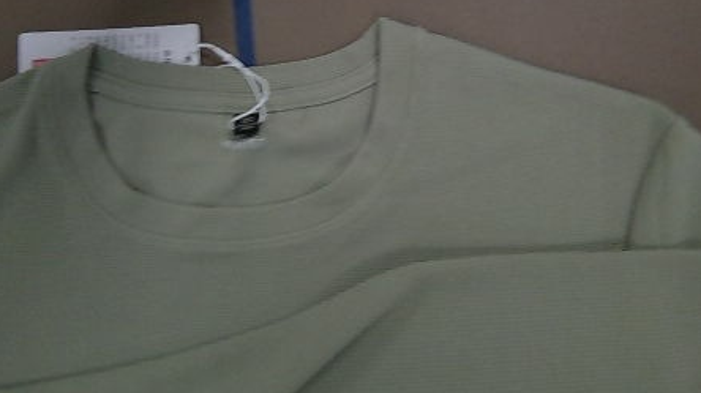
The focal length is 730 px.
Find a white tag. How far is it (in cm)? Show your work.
Position in the image: (171, 44)
Opposite edges: (17, 52), (198, 43)
Apparent span = √((198 − 17)² + (52 − 43)²) = 181 px
Physical span ≈ 10.2 cm
Distance from the camera = focal length × physical span ÷ apparent span = 730 × 10.2 ÷ 181 = 41.1 cm
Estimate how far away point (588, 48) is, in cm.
41.1
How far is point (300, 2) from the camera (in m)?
0.414
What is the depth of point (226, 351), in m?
0.387
